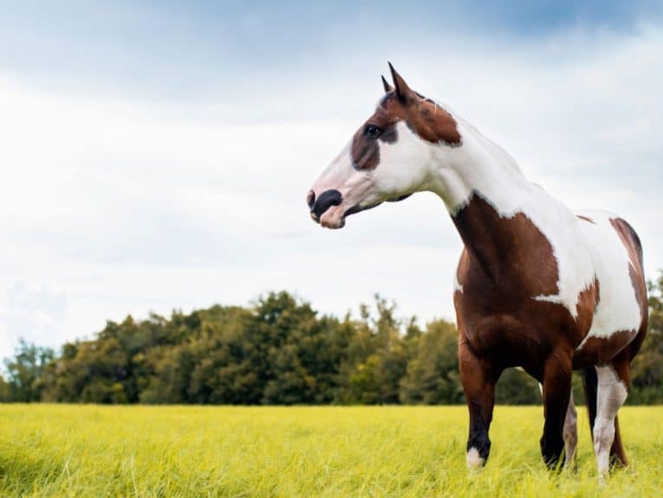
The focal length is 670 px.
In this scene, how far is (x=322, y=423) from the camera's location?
46.3ft

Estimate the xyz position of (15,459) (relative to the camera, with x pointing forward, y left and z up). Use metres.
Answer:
(5.29, 2.39, -1.60)

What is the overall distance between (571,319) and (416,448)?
138 inches

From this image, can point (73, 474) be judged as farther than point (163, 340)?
No

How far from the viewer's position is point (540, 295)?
4543 millimetres

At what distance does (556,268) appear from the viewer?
184 inches

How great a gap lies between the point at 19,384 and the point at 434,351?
4132cm

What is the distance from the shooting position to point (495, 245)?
15.2 feet

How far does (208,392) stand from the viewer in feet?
183

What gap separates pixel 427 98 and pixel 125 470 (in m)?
3.29

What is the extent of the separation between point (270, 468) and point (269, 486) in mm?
575

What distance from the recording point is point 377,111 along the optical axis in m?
4.50

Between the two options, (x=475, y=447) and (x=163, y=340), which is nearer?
(x=475, y=447)

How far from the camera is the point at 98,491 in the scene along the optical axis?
14.0ft

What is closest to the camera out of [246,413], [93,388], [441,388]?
[246,413]

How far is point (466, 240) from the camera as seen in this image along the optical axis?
4707 millimetres

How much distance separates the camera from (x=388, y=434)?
987cm

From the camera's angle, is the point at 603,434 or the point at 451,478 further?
the point at 603,434

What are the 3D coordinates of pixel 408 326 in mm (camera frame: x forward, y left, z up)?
(63974, -7394, -7375)

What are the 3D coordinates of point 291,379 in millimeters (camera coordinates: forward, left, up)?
(51733, 3038, -9988)

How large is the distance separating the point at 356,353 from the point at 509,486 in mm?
51558

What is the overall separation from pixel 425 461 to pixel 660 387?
48224 mm

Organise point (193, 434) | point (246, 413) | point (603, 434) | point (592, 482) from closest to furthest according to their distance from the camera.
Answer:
point (592, 482)
point (603, 434)
point (193, 434)
point (246, 413)
